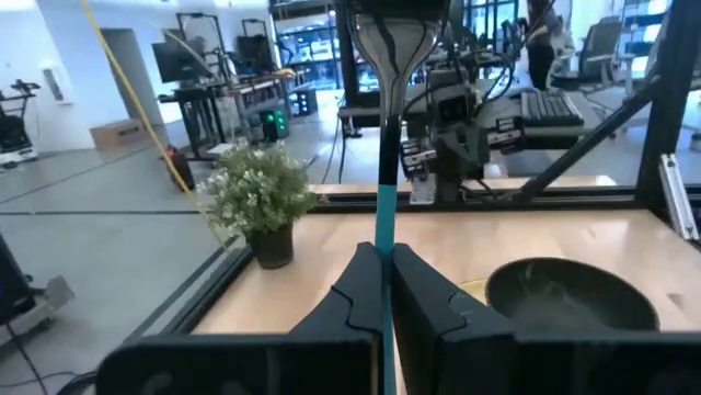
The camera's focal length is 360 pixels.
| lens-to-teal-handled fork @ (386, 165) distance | 11 cm |
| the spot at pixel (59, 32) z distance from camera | 501 cm |
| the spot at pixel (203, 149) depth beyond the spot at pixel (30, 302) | 231 cm |
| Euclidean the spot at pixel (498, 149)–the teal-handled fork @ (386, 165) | 48 cm |
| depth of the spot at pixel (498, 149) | 53 cm |
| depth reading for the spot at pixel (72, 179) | 485 cm |
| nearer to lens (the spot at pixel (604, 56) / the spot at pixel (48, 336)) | the spot at pixel (48, 336) |
